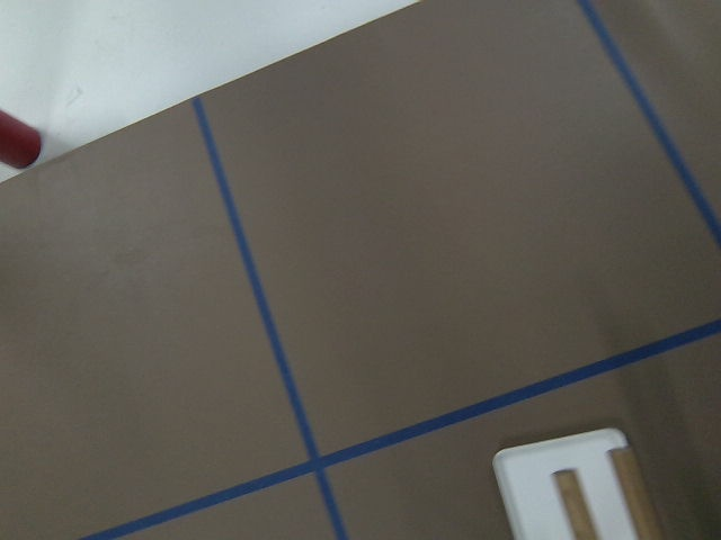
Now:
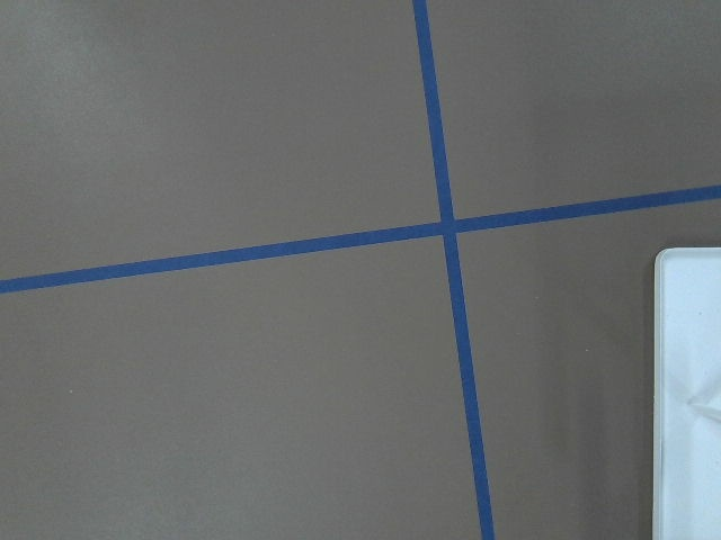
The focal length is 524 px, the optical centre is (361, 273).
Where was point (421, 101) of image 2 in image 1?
[277, 364]
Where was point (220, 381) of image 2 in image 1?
out of view
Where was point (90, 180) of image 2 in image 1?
[45, 475]
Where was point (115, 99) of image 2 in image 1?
[57, 407]
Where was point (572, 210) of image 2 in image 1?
[414, 431]
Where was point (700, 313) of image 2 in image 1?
[547, 505]
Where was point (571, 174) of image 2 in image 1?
[406, 400]
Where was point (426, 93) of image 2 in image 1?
[279, 357]
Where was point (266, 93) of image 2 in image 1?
[162, 381]
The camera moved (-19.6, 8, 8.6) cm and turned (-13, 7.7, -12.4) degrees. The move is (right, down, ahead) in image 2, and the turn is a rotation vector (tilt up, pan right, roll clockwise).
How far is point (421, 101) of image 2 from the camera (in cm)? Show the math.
In image 1: (277, 364)
Lens distortion: small
Corrected for the turn = (277, 364) rotated by (13, -7.7, 12.4) degrees = (199, 218)
Parallax in x = 199 - 421 = -222 px
Pixels from centre = 199 - 361 = -162 px
Depth = (focal length * move right - pixels from centre * move ahead) / parallax = (524 * (-19.6) - (-162) * 8.6) / (-222) = (-10270.4 - (-1393.2)) / (-222) = -8877.2 / (-222) = 40.0 cm
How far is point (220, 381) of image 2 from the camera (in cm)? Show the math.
In image 1: out of view, so can't triangulate
Depth ~ 40.9 cm
